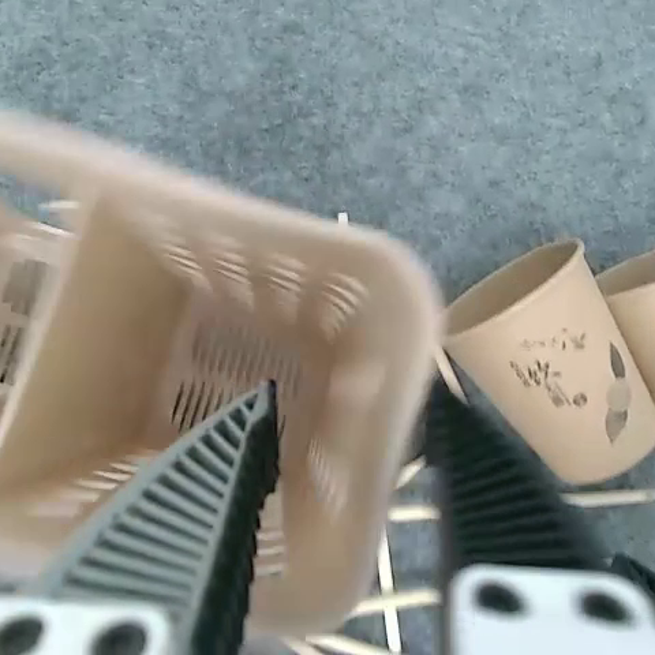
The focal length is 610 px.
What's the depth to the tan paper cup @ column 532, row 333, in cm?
Looks like 22.6 cm.
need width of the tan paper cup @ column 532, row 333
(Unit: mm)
It's about 55 mm across.
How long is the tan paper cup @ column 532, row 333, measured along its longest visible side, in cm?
close to 10.7 cm
